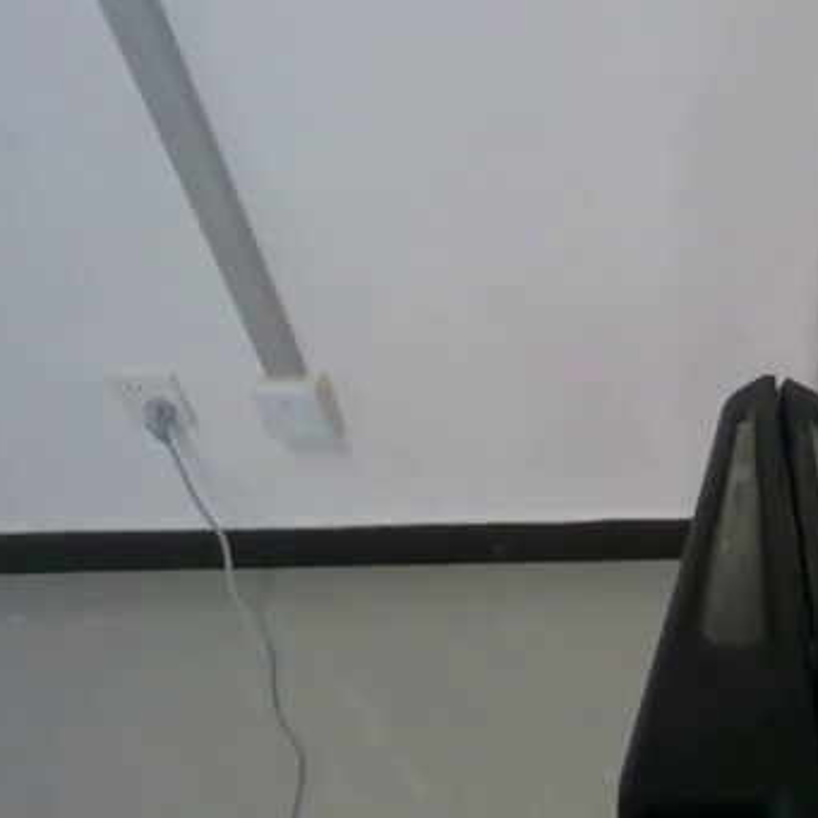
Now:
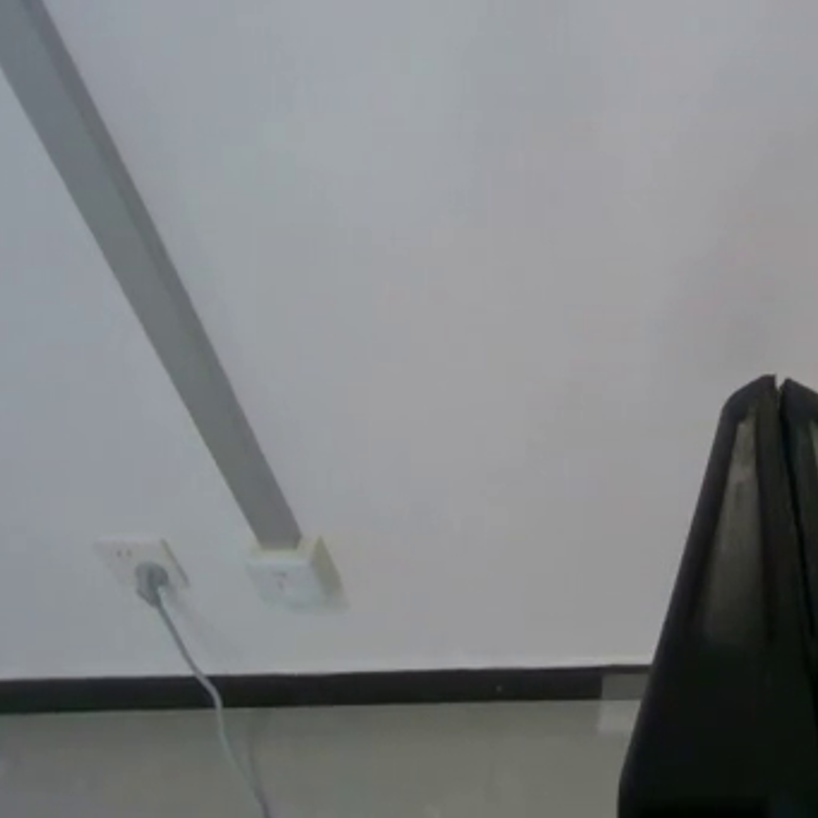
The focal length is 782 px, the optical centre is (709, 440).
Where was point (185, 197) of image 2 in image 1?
out of view
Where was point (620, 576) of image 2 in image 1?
[618, 416]
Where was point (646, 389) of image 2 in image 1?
[640, 199]
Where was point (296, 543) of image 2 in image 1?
[301, 374]
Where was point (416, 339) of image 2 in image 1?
[419, 142]
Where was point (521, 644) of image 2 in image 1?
[523, 495]
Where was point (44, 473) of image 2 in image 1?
[60, 296]
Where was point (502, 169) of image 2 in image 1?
out of view
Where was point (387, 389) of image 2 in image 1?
[391, 199]
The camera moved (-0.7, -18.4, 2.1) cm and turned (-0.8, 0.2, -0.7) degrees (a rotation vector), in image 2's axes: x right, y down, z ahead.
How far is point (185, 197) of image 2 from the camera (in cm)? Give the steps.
In image 1: out of view, so can't triangulate
Depth: about 55.3 cm
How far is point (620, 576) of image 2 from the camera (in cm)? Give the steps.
In image 1: (618, 416)
Lens distortion: small
With the camera's turn undone = (618, 416) rotated by (0.8, -0.2, 0.7) degrees = (616, 404)
Parallax in y = 404 - 576 = -172 px
Pixels from centre = 404 - 440 = -36 px
Depth = (focal length * move down - pixels from centre * move ahead) / parallax = (782 * (-18.4) - (-36) * 2.1) / (-172) = (-14388.8 - (-75.6)) / (-172) = -14313.2 / (-172) = 83.2 cm
